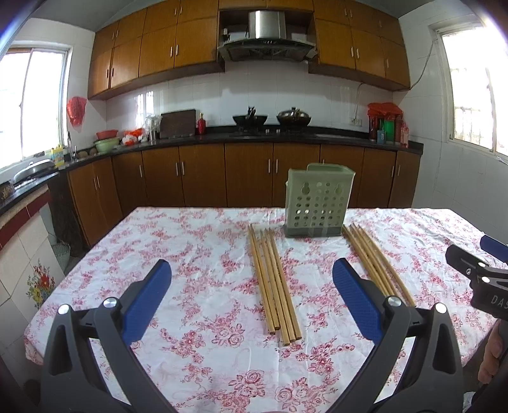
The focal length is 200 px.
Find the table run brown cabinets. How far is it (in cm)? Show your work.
Pixel: (248, 175)
Edges: (225, 175), (272, 174)
Apparent size = sqrt((272 - 225)**2 + (175 - 174)**2) = 47 px
True size ~ 37.2 cm
Distance = focal length * true size / apparent size = 200 * 37.2 / 47 = 158.3 cm
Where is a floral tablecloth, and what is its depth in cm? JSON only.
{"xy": [190, 254], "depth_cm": 34.2}
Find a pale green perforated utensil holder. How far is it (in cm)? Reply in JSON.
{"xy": [319, 199], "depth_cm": 36.2}
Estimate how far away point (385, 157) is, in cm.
141.1
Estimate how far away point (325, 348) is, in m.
0.170
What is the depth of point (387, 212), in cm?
50.2
